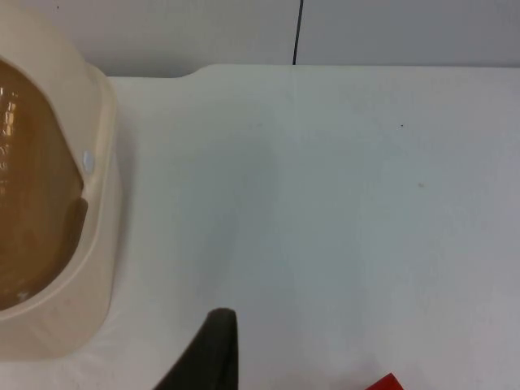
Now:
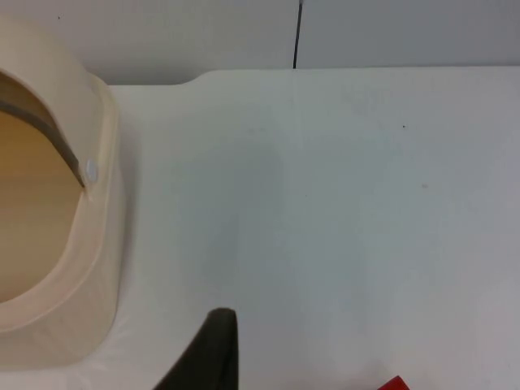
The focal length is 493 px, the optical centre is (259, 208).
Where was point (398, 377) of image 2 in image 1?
[391, 374]
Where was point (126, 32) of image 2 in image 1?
[125, 23]
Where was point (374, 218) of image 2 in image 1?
[370, 217]
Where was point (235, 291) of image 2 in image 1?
[230, 286]
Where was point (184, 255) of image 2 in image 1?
[179, 249]
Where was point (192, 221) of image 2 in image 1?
[188, 215]
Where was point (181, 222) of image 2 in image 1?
[177, 216]
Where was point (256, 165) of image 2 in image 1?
[253, 160]
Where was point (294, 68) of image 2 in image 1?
[294, 64]
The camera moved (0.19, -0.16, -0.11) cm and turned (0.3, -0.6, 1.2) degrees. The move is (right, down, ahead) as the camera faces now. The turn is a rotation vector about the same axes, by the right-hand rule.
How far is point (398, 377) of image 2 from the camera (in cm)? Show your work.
Same point in image 1: (391, 374)
Lens distortion: small
Corrected for the turn = (391, 374) rotated by (-0.3, 0.6, -1.2) degrees = (400, 374)
Shift in y = 374 − 377 = -3 px, too small to triangulate
Depth by eye ≈ 39.9 cm
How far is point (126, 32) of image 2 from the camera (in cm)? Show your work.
Same point in image 1: (125, 23)
Lens distortion: small
Corrected for the turn = (125, 23) rotated by (-0.3, 0.6, -1.2) degrees = (127, 29)
Shift in y = 29 − 32 = -3 px, too small to triangulate
Depth by eye ≈ 61.4 cm
